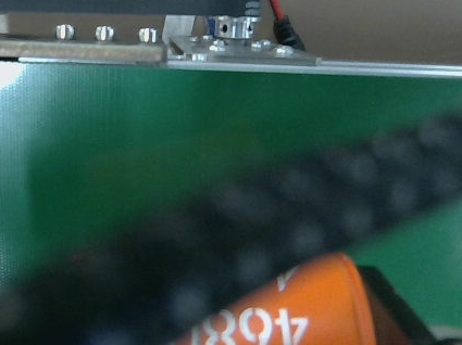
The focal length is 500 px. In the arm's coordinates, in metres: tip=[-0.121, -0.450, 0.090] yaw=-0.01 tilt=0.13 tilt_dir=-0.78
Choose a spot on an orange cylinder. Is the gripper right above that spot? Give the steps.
Orange cylinder: at (309, 316)
Going straight down, the gripper lands at: (200, 284)
Offset right in the image ~ 0.025 m
Offset up in the image ~ 0.006 m (measured parallel to the ground, though from here the point appears below the landing spot)
Image right, in the arm's axes = (cos(yaw), sin(yaw)) = (cos(-0.01), sin(-0.01)) = (1.000, -0.010)
Image up, in the arm's axes = (-sin(yaw), cos(yaw)) = (0.010, 1.000)
Move = offset right * image right + offset up * image up = 0.025 * (1.000, -0.010) + 0.006 * (0.010, 1.000) = (0.025, 0.006) m
New position = tip + move = (-0.121, -0.450) + (0.025, 0.006) = (-0.096, -0.444) m
Length of the move = sqrt(0.025**2 + 0.006**2) = 0.026 m
Lined up (within 0.02 m)? 0.026 >= 0.02, so no
